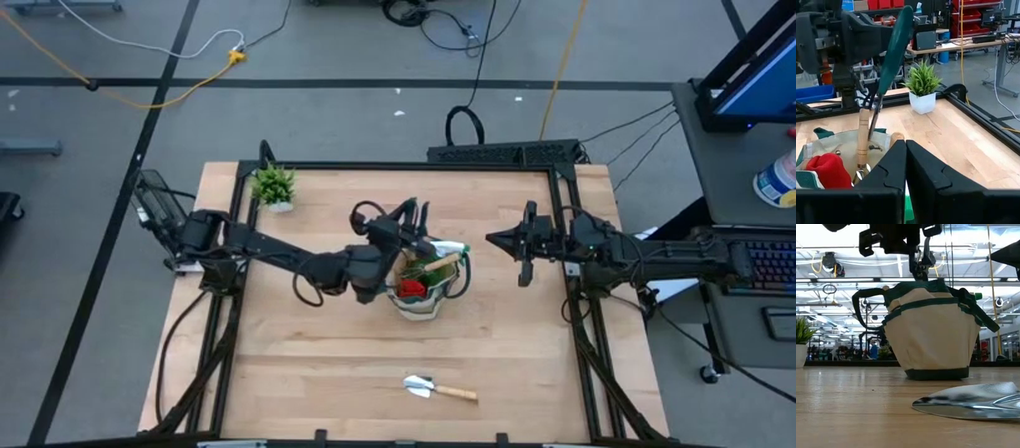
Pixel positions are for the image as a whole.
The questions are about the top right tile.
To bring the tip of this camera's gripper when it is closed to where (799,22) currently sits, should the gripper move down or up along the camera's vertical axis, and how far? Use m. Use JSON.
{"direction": "up", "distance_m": 0.099}

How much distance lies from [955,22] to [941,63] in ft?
3.126

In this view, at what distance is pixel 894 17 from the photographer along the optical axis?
222.9 cm

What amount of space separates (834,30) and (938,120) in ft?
1.578

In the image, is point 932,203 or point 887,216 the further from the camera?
point 932,203

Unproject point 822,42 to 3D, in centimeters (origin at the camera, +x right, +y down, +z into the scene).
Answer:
(-8.6, -7.0, 19.2)

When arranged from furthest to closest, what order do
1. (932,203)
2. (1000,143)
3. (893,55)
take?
1. (1000,143)
2. (893,55)
3. (932,203)

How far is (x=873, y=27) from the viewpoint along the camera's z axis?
22.7 cm

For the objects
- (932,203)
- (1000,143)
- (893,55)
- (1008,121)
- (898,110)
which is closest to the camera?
(932,203)

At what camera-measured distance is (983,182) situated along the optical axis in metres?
0.410

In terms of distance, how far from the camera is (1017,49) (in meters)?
3.219

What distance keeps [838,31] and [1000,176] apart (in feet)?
1.308

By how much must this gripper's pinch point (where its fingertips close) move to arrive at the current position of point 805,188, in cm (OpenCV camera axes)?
(-11.9, 7.2, 11.7)

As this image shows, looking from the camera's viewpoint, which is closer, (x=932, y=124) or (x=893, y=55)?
(x=893, y=55)

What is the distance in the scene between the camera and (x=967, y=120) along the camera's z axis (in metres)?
0.642

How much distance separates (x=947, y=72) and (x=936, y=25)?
1911 mm

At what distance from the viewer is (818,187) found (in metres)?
0.230

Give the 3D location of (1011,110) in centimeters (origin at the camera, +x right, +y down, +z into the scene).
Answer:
(125.1, -1.9, 263.1)

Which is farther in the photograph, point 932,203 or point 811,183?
point 811,183

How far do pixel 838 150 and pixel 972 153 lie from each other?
0.315 m

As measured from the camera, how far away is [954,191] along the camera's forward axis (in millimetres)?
57

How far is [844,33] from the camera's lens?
0.711 feet

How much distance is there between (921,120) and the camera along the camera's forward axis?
0.653 meters

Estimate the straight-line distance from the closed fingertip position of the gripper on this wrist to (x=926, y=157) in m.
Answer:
0.029

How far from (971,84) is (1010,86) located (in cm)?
56.8

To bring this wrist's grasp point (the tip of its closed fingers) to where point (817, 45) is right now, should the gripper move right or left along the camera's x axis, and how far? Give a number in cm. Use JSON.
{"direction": "left", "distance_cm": 8.3}

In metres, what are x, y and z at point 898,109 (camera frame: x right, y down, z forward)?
(-0.035, -0.010, 0.733)
